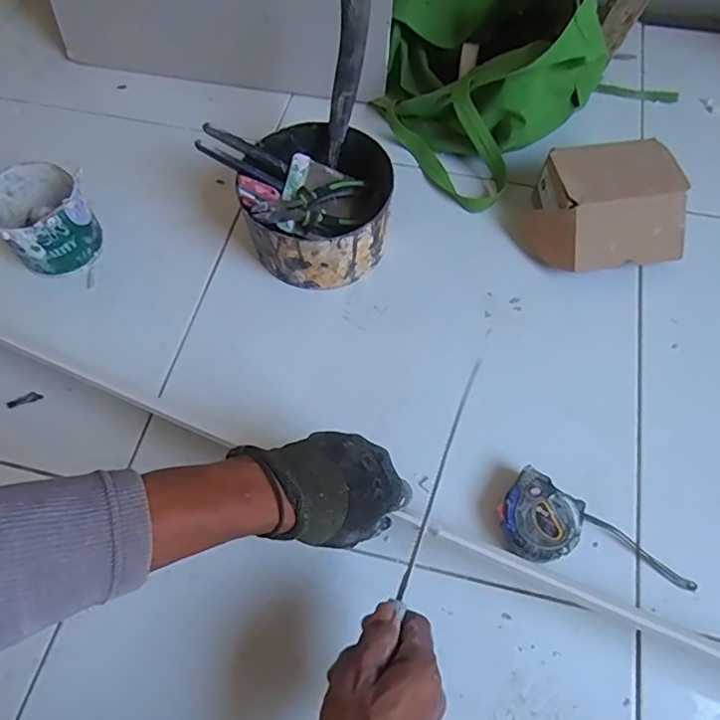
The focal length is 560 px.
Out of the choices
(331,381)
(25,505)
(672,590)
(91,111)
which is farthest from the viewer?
(91,111)

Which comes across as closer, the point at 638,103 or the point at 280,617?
the point at 280,617

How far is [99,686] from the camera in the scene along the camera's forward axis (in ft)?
1.567

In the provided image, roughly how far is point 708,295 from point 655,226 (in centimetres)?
10.4

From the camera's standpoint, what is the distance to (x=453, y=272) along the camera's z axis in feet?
2.173

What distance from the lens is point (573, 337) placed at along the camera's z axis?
0.638 metres

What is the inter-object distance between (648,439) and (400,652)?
35.3 cm

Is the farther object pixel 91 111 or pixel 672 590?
pixel 91 111

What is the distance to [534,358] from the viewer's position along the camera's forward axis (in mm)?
627

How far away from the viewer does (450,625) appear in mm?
494

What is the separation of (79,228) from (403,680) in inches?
22.39

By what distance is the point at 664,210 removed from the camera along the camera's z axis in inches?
24.71

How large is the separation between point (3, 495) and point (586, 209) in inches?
23.40

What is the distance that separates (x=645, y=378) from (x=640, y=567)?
20.1 cm

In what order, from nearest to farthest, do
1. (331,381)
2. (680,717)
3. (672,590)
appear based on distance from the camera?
(680,717)
(672,590)
(331,381)

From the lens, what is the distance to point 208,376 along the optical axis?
614mm

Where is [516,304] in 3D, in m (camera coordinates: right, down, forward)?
(0.183, -0.065, 0.653)

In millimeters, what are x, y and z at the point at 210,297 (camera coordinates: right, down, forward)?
(-176, -73, 656)

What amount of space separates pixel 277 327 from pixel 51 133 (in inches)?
18.40

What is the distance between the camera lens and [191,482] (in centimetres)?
35.8

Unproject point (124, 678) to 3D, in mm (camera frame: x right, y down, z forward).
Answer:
(-203, 275, 481)

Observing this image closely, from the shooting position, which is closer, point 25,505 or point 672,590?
point 25,505

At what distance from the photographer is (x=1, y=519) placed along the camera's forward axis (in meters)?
0.281
